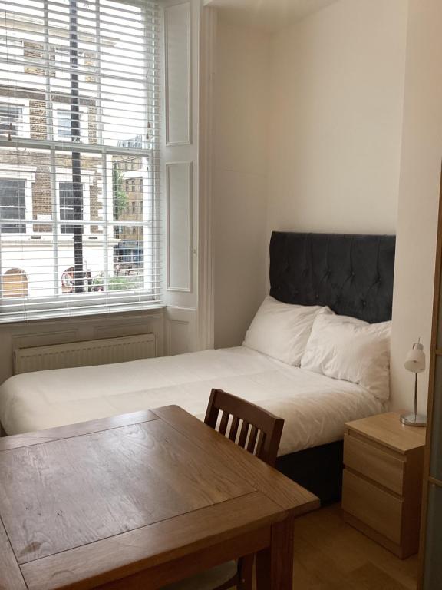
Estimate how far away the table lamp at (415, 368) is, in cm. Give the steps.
Edges: (413, 343), (413, 426)
True size ≈ 37.4 cm
Apparent size = 426 − 343 = 83 px
Focal length ≈ 530 px
Distance = focal length × true size / apparent size = 530 × 37.4 / 83 = 238.8 cm
